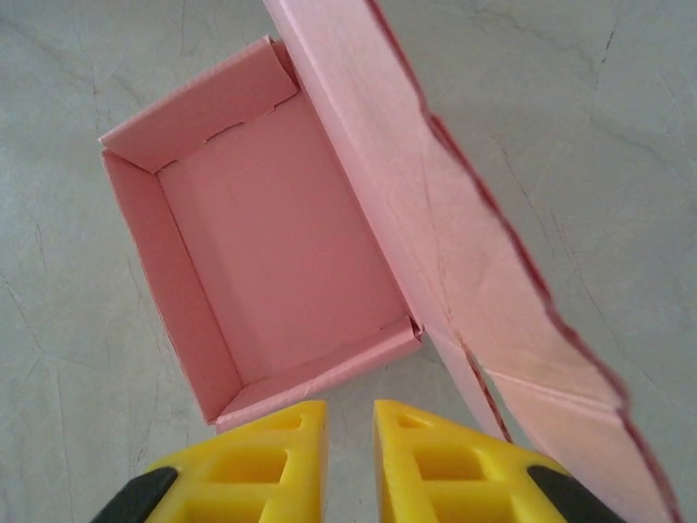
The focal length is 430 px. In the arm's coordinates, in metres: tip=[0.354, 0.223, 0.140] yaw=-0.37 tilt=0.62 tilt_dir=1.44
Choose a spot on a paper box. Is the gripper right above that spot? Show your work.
Paper box: at (313, 222)
Going straight down, the gripper lands at: (391, 366)
Error right in the picture ≈ -0.040 m
Error up in the picture ≈ 0.077 m
Picture right, in the arm's axes = (cos(yaw), sin(yaw)) = (cos(-0.37), sin(-0.37)) = (0.932, -0.362)
Picture up, in the arm's axes = (-sin(yaw), cos(yaw)) = (0.362, 0.932)
Move = error right × picture right + error up × picture up = -0.040 × (0.932, -0.362) + 0.077 × (0.362, 0.932) = (-0.009, 0.086) m
Goal = tip + move = (0.354, 0.223) + (-0.009, 0.086) = (0.345, 0.309) m
Distance to move = √((-0.009)² + 0.086²) = 0.086 m
Lined up (within 0.02 m)? 0.086 ≥ 0.02, so no
